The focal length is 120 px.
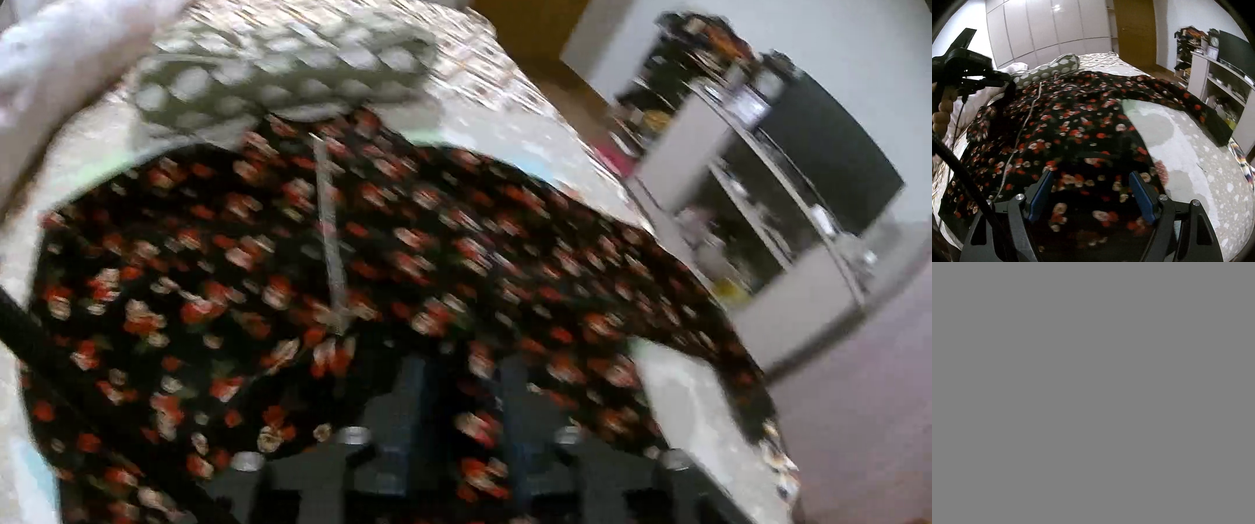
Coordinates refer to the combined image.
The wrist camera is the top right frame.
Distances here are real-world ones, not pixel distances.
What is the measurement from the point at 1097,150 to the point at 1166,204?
13.5cm

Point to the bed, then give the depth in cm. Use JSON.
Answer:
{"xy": [1184, 153], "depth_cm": 16.9}

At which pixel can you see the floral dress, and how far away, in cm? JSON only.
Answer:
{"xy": [1073, 129], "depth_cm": 22.2}

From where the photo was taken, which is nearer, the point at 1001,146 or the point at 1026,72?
the point at 1001,146

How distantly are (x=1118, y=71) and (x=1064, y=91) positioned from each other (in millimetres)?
346

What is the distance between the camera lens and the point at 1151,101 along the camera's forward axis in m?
0.267

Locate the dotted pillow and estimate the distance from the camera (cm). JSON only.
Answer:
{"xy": [1053, 70], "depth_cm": 52.8}

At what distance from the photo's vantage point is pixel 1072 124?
23.2 centimetres

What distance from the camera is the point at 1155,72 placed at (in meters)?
2.190

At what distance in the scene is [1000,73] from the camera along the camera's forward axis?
7.15 inches

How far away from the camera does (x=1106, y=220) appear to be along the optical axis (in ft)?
0.375

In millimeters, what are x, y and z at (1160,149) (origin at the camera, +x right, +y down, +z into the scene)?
(117, 18, 187)

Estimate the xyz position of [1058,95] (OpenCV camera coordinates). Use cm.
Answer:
(-9.3, -12.1, 32.7)

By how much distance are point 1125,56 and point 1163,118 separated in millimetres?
2726

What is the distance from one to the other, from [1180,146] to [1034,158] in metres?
0.251

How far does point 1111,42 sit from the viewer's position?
183.4cm

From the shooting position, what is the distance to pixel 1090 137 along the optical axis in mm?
212

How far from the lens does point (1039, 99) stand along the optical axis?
36.3 cm

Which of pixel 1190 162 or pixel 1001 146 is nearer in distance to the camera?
pixel 1190 162

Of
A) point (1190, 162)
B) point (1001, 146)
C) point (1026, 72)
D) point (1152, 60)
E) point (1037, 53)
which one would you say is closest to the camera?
point (1190, 162)
